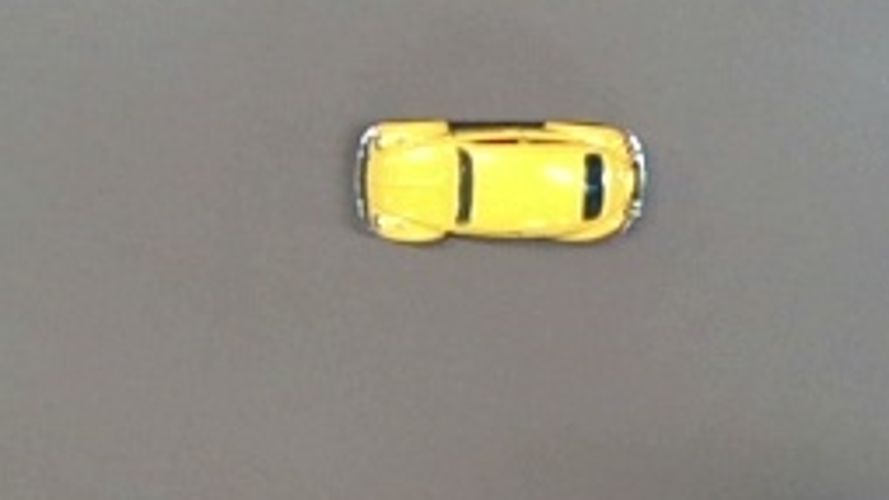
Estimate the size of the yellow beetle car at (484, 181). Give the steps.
Physical size ~ 11.1 cm
Endpoints: (358, 181), (642, 181)
Size in pixels = 642 - 358 = 284 px
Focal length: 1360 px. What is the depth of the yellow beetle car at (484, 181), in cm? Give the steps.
Distance from the camera = focal length * physical size / size in pixels = 1360 * 11.1 / 284 = 53.2 cm
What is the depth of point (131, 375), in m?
0.570
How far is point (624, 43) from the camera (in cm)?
54.1
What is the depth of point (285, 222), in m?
0.557
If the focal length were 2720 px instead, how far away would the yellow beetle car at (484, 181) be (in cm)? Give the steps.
Distance from the camera = focal length * physical size / size in pixels = 2720 * 11.1 / 284 = 106.3 cm
